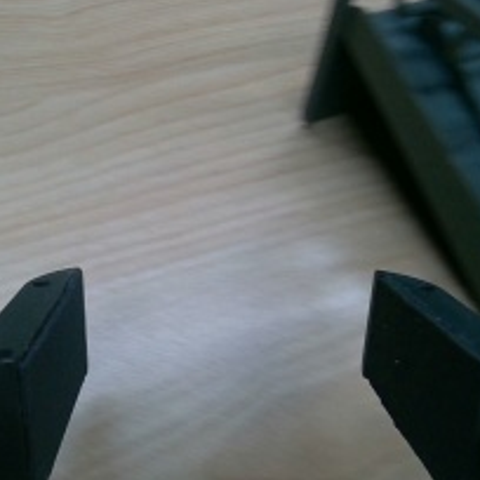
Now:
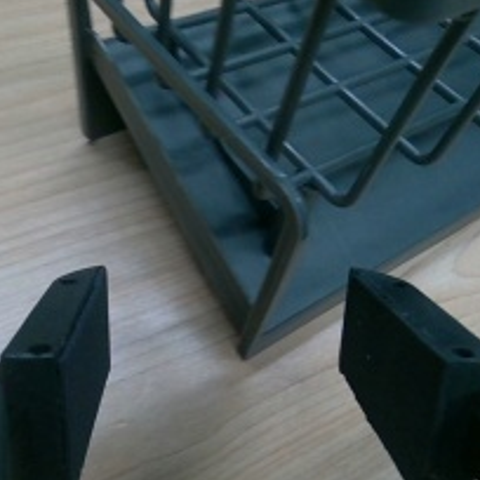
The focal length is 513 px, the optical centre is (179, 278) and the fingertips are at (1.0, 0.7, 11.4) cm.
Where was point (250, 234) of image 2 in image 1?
out of view
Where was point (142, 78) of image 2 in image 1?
[410, 54]
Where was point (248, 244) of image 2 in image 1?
out of view
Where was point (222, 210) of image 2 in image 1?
out of view
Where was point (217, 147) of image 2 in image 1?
out of view
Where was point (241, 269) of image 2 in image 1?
out of view
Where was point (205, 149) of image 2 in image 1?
[468, 130]
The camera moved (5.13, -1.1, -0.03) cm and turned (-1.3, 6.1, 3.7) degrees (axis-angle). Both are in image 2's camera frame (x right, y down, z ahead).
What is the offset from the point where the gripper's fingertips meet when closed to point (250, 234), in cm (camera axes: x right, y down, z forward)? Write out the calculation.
Match in image 1: out of view, so can't triangulate
Depth by eye ≈ 13.1 cm
Right of the camera = (x - centre x) * depth / focal length = (250 - 179) * 13.1 / 513 = 1.8 cm
Down from the camera = (y - centre y) * depth / focal length = (234 - 278) * 13.1 / 513 = -1.1 cm
From the fingertips = (right, down, depth) - fingertips = (1.8, -1.1, 13.1) - (1.0, 0.7, 11.4) = (0.8, -1.8, 1.7) cm
If I closed now, would that point be between the fingertips? no
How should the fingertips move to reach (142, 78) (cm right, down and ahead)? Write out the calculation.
Match in image 1: (410, 54)
Lens distortion: small
Corrected for the turn = (410, 54) rotated by (1.3, -6.1, -3.7) degrees = (335, 37)
Shift in x = 335 - 142 = 193 px
Pixels from centre = 335 - 179 = 156 px
Depth = (focal length * move right - pixels from centre * move ahead) / shift = (513 * 5.13 - 156 * (-0.03)) / 193 = (2631.69 - (-4.68)) / 193 = 2636.37 / 193 = 13.7 cm
Right of the camera = (x - centre x) * depth / focal length = (142 - 179) * 13.7 / 513 = -1.0 cm
Down from the camera = (y - centre y) * depth / focal length = (78 - 278) * 13.7 / 513 = -5.3 cm
From the fingertips = (right, down, depth) - fingertips = (-1.0, -5.3, 13.7) - (1.0, 0.7, 11.4) = (-2.0, -6.0, 2.3) cm
If I closed now, would that point be between the fingertips? no
